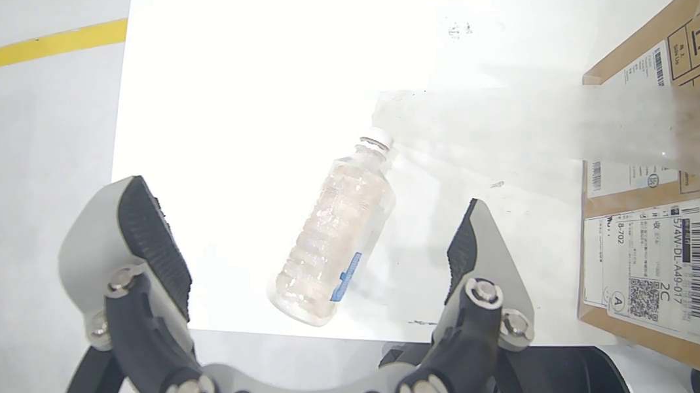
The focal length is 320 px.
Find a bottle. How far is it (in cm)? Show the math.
Position in the image: (338, 237)
Endpoints: (297, 318), (388, 134)
Apparent size = √((388 - 297)² + (318 - 134)²) = 205 px
Actual size ≈ 18.9 cm
Distance from the camera = focal length × actual size / apparent size = 320 × 18.9 / 205 = 29.5 cm
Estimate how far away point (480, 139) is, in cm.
30.7
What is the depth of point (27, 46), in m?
1.264
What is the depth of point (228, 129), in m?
0.357
